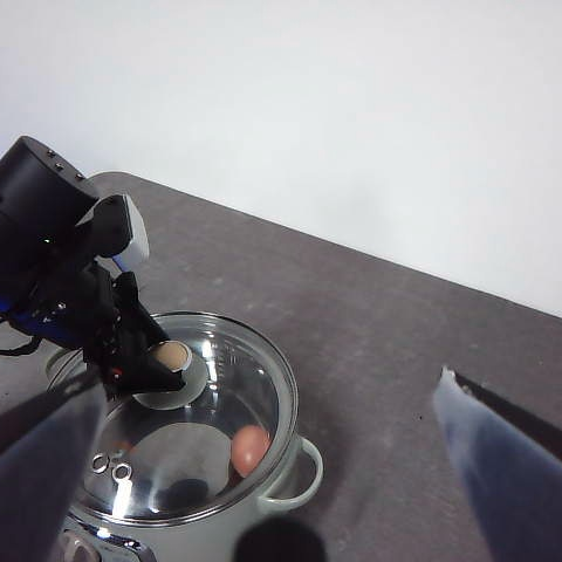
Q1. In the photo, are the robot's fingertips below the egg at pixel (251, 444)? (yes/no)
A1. No.

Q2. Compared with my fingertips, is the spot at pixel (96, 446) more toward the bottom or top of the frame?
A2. Bottom.

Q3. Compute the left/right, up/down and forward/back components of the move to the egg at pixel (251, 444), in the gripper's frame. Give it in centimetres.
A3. left: 1.9 / down: 26.8 / forward: 31.1

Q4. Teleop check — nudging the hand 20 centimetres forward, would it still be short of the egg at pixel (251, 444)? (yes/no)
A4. Yes.

